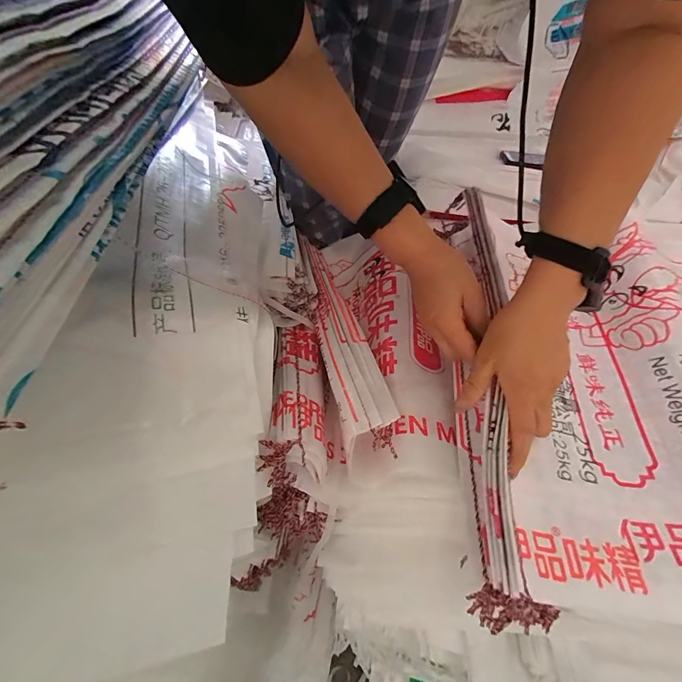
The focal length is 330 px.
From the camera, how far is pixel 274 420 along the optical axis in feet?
1.194

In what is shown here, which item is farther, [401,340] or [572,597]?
[401,340]

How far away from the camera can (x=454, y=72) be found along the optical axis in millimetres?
817

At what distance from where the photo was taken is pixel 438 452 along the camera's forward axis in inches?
14.45

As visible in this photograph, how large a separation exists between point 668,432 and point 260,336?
0.433 m

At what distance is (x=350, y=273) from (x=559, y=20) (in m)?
0.727

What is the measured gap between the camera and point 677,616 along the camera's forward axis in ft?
0.876

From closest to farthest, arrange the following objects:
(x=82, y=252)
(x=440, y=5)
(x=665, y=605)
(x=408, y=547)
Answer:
(x=82, y=252) → (x=665, y=605) → (x=408, y=547) → (x=440, y=5)

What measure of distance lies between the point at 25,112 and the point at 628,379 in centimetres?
58.9

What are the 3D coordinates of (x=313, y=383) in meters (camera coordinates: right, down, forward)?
(-0.034, 0.053, 0.414)

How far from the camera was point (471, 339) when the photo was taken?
1.120 feet

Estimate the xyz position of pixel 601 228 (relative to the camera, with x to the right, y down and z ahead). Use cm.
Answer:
(23.0, -9.9, 29.3)

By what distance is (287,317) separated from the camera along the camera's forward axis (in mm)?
484

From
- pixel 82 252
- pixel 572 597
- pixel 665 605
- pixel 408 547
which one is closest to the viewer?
pixel 82 252

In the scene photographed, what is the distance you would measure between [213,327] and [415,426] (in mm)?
240

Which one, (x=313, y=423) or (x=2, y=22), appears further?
(x=313, y=423)

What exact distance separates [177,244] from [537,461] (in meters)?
0.452

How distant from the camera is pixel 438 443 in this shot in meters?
0.373

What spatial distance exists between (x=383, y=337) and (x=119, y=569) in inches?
14.65

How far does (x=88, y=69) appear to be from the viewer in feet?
0.850

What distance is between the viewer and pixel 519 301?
31.8 cm

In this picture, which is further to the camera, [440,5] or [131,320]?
[440,5]

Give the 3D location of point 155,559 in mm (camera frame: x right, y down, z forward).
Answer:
(-151, 177, 270)
